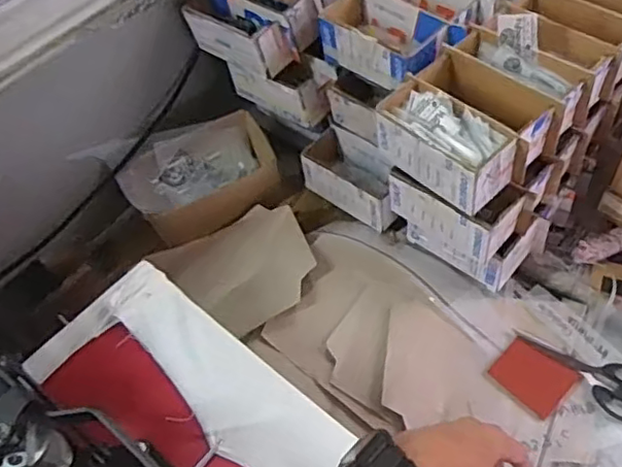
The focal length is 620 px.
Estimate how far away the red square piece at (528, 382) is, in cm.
79.6
